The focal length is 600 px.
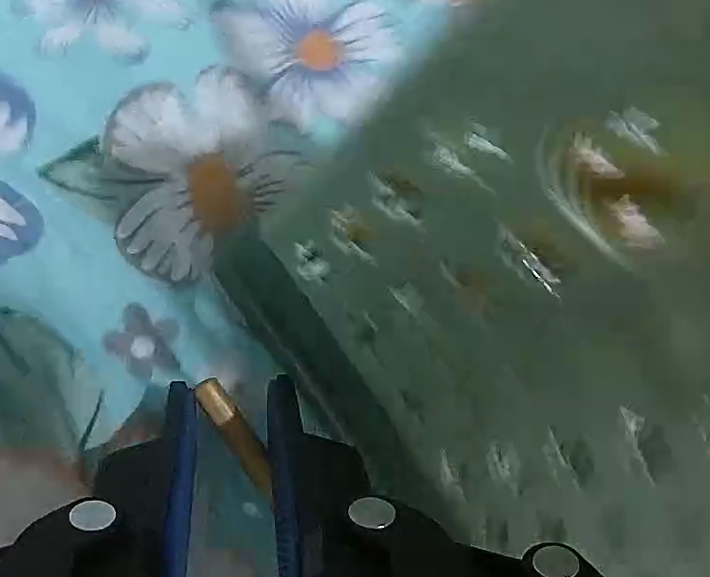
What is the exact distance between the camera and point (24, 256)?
10.1cm

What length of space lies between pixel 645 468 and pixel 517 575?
0.03 meters

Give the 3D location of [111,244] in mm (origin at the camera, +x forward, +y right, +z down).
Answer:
(111, -48, -9)

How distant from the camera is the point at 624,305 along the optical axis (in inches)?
2.81

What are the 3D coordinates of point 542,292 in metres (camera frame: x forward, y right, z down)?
(0.078, 0.026, 0.001)

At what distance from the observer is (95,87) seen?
4.57 inches

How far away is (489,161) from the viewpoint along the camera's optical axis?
2.86 inches

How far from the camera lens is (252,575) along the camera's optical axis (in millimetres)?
109

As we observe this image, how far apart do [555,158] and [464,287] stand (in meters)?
0.02

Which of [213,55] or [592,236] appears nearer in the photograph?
[592,236]

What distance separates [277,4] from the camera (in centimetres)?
15.1

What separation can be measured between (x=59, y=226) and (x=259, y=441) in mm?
59

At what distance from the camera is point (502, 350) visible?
8.7cm

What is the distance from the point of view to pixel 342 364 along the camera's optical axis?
0.356 ft

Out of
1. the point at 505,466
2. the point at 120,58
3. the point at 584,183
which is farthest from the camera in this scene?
the point at 120,58

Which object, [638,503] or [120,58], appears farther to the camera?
[120,58]

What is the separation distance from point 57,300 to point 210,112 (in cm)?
5.7

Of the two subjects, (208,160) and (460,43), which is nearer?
(460,43)

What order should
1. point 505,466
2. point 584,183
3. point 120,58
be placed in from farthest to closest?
point 120,58
point 505,466
point 584,183

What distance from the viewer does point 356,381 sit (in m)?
0.11

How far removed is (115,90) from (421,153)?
0.08 m

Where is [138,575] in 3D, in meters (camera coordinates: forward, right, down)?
(0.064, -0.025, 0.036)

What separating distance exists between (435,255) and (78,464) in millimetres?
73
